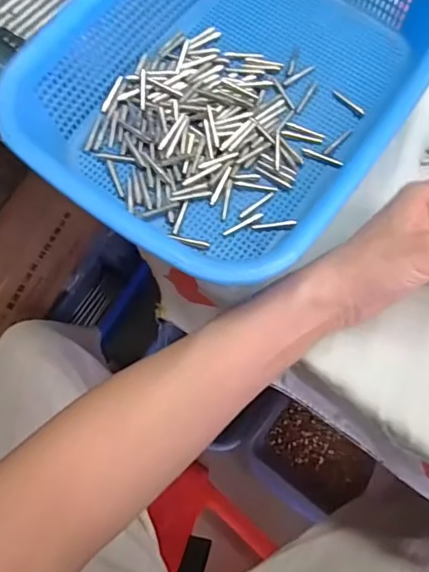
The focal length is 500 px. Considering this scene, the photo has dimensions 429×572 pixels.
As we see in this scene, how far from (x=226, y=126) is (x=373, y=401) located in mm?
206

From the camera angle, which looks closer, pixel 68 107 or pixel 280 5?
pixel 68 107

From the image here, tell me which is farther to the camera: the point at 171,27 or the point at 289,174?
the point at 171,27

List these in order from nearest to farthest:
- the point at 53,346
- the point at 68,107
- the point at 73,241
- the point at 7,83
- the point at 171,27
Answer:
1. the point at 7,83
2. the point at 68,107
3. the point at 171,27
4. the point at 53,346
5. the point at 73,241

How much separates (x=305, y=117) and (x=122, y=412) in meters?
0.234

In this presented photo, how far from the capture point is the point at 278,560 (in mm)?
529

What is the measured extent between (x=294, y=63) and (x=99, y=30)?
14.2cm

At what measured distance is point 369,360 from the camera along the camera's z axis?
307 millimetres

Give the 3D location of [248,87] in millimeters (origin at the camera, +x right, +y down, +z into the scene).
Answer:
(25, -146, 357)

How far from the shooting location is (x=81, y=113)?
0.350 m

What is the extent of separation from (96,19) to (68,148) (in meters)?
0.086

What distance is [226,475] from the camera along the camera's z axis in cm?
89.9

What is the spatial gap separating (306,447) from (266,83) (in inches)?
29.20

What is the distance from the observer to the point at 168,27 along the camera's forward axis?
373 mm

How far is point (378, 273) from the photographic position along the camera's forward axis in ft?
0.853

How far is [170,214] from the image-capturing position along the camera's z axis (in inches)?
13.09

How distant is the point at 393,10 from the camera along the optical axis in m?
0.363

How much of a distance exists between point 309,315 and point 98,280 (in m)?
0.774

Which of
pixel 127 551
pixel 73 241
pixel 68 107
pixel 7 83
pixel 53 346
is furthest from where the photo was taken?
pixel 73 241

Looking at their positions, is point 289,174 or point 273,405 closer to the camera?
point 289,174

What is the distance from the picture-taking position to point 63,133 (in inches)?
13.63

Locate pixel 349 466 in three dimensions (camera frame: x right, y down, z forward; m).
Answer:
(0.246, 0.323, 0.909)

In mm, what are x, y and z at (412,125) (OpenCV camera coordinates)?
(146, -118, 349)
